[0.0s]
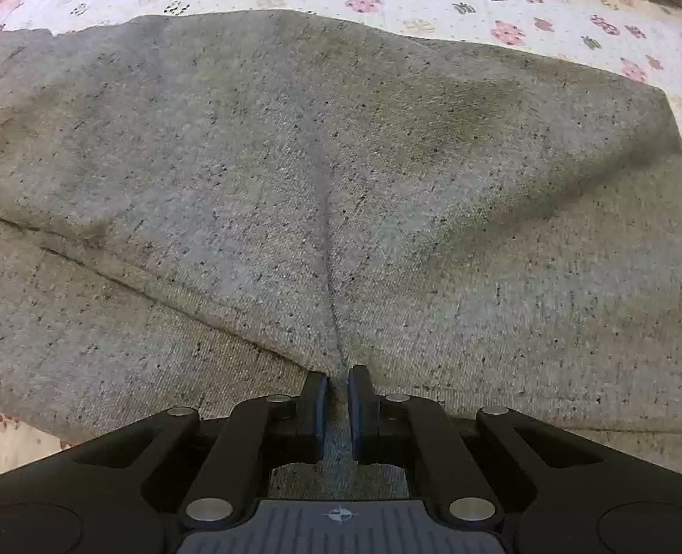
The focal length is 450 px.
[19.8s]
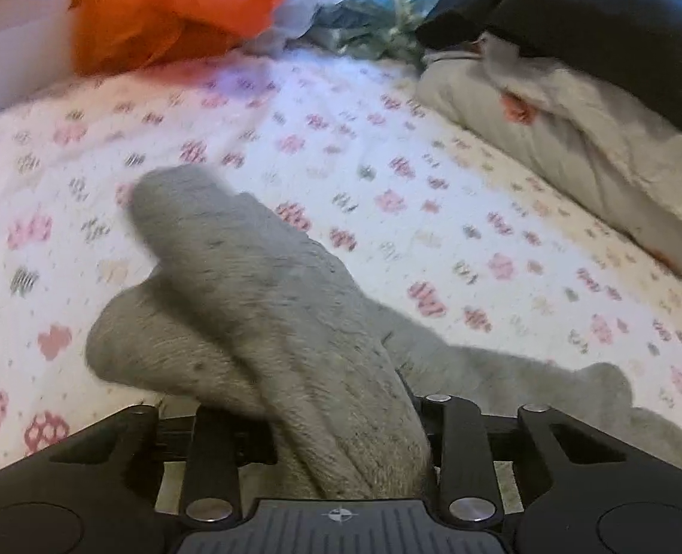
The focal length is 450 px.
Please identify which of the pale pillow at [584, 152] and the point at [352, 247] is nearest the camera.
the point at [352, 247]
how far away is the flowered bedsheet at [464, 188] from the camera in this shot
44.7 centimeters
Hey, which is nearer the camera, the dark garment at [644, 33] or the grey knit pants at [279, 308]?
the grey knit pants
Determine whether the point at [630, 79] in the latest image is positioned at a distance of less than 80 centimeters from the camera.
yep
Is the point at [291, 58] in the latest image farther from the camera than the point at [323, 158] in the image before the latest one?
yep
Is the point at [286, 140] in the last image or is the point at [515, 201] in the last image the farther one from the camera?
the point at [515, 201] in the last image
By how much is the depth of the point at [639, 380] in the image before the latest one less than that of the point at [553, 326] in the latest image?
18.0 centimeters
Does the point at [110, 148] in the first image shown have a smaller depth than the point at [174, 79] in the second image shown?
yep
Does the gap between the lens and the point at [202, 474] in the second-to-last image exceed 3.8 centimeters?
yep
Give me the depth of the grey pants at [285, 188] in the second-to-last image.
16.2 centimeters
